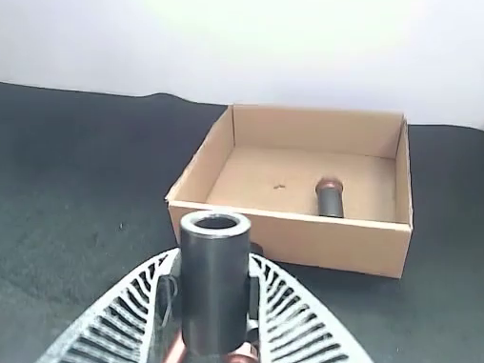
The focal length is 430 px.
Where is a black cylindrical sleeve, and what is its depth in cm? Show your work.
Position in the image: (213, 280)
Edges: (213, 355), (215, 211)
Apparent size = √((215 - 213)² + (355 - 211)²) = 144 px
Real size ≈ 3.9 cm
Distance from the camera = focal length × real size / apparent size = 430 × 3.9 / 144 = 11.6 cm
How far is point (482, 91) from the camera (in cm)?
39.6
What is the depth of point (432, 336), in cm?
24.0
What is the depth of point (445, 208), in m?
0.326
